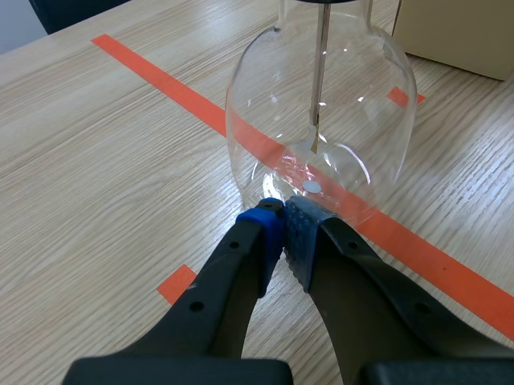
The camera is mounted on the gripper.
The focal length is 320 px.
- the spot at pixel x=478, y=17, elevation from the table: 1.6 in
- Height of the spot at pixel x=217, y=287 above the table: 3.5 in
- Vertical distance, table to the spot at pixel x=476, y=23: 1.4 in
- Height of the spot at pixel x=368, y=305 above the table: 3.1 in
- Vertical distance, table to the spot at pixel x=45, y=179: 0.0 in
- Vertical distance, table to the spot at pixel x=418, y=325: 3.6 in
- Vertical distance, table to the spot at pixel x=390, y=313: 3.4 in
